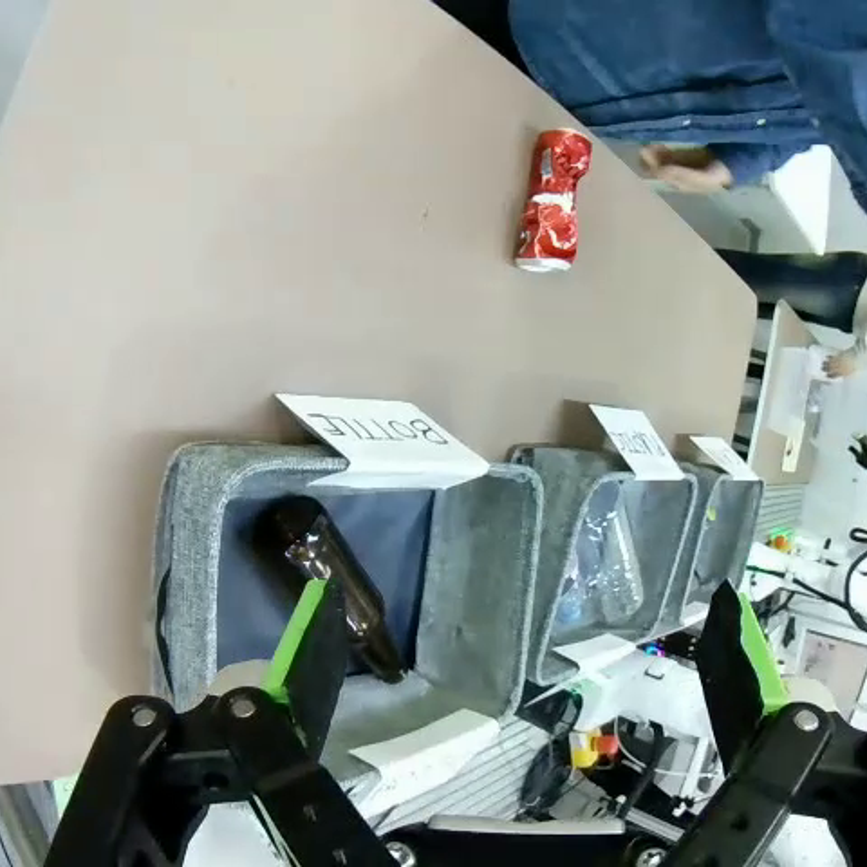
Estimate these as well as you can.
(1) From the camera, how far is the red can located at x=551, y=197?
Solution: about 55.4 centimeters
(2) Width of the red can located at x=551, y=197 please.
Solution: about 4.6 centimeters
